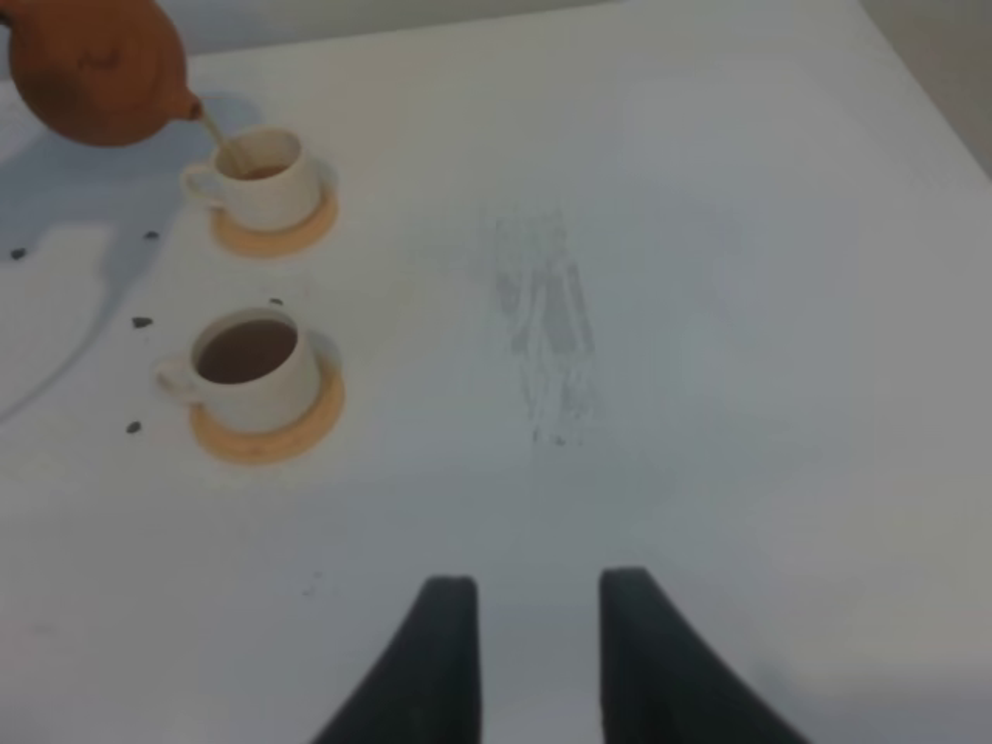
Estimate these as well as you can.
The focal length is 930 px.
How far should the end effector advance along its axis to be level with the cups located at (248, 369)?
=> around 29.4 cm
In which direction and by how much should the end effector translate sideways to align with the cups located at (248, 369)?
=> 11.4 cm to the left
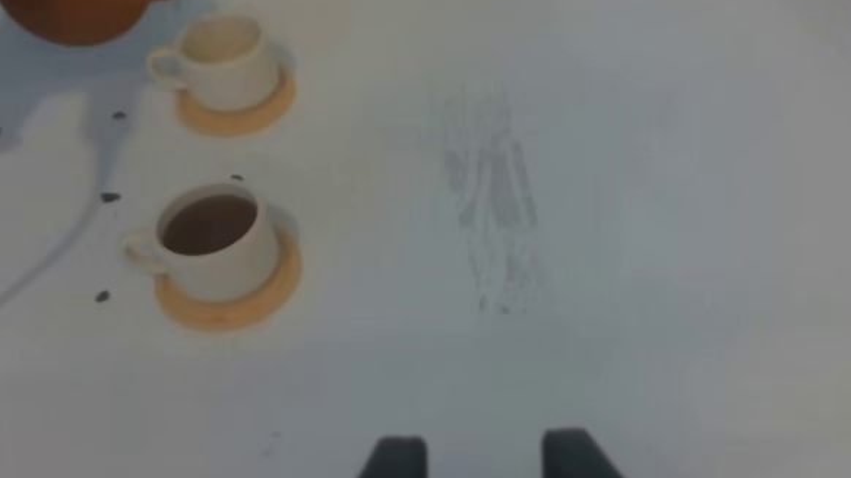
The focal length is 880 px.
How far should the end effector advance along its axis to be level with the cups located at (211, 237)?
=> around 29.6 cm
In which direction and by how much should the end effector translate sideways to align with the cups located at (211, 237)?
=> 11.4 cm to the left
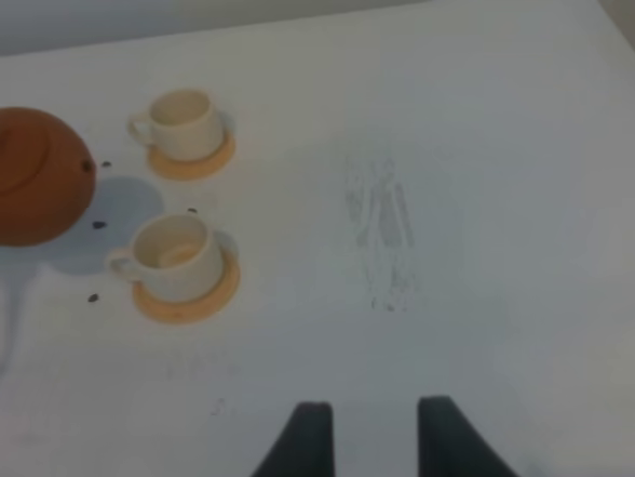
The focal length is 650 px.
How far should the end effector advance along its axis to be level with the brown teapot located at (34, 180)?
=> around 23.6 cm
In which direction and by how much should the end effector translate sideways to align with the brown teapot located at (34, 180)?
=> 16.6 cm to the left
